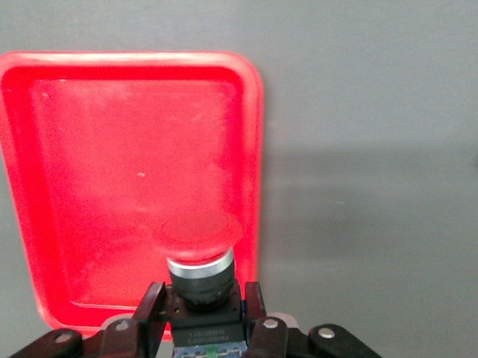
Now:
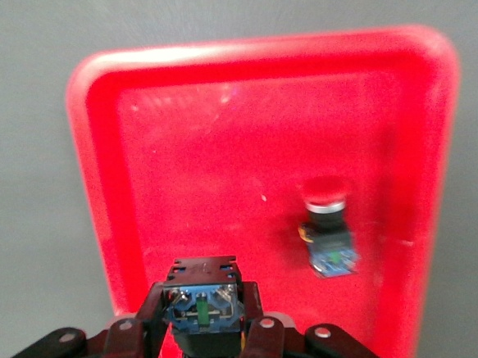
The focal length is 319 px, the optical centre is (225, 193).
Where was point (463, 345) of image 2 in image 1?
[306, 301]
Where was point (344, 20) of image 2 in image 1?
[196, 41]
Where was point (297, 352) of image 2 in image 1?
on the gripper
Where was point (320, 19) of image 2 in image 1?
[179, 38]
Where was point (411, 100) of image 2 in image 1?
[241, 102]
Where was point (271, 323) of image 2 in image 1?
on the gripper
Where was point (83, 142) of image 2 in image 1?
[0, 116]
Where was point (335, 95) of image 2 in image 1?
[191, 95]
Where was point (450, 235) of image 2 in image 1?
[288, 210]
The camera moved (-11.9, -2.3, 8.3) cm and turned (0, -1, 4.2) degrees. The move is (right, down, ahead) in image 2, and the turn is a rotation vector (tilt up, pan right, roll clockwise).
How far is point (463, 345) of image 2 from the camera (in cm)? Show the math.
Match in image 1: (306, 301)
Lens distortion: small
With the camera's turn undone = (306, 301) rotated by (0, 1, -4.2) degrees = (320, 295)
Shift in x = 320 - 463 = -143 px
Pixels from centre = 320 - 225 = 95 px
Depth = (focal length * move right - pixels from centre * move ahead) / shift = (319 * (-11.9) - 95 * 8.3) / (-143) = (-3796.1 - 788.5) / (-143) = -4584.6 / (-143) = 32.1 cm
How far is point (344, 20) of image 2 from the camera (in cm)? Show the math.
Match in image 1: (196, 41)
Lens distortion: small
With the camera's turn undone = (196, 41) rotated by (0, 1, -4.2) degrees = (191, 44)
Shift in x = 191 - 344 = -153 px
Pixels from centre = 191 - 225 = -34 px
Depth = (focal length * move right - pixels from centre * move ahead) / shift = (319 * (-11.9) - (-34) * 8.3) / (-153) = (-3796.1 - (-282.2)) / (-153) = -3513.9 / (-153) = 23.0 cm
